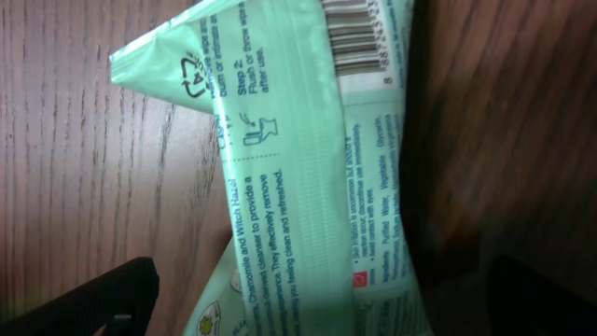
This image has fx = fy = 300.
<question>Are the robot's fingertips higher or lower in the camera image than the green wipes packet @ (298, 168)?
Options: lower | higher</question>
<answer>lower</answer>
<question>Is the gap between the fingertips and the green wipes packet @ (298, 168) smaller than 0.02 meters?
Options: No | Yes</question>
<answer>No</answer>
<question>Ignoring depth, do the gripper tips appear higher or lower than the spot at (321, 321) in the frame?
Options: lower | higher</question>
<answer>higher</answer>
